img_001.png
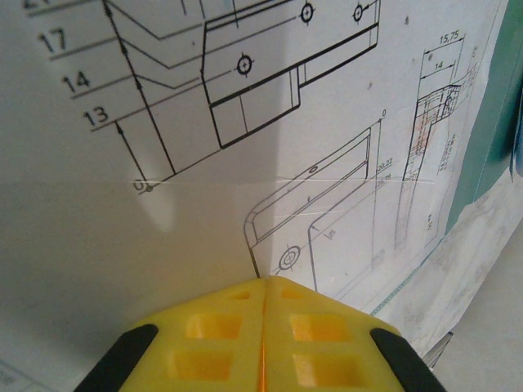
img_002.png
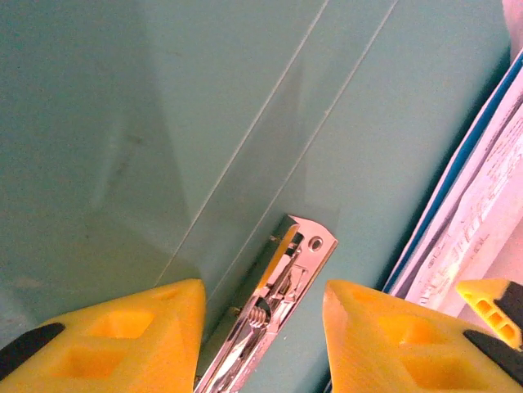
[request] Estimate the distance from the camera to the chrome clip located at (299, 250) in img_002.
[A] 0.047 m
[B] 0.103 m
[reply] [B]
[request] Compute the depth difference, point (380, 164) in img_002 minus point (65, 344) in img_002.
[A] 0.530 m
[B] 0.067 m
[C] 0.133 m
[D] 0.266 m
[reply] [B]
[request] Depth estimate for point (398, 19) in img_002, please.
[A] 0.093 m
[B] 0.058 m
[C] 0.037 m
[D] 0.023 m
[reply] [A]
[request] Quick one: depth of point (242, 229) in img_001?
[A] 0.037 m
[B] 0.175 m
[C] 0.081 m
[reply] [C]
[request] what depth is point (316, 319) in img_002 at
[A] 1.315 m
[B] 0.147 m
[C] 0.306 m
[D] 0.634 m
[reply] [B]
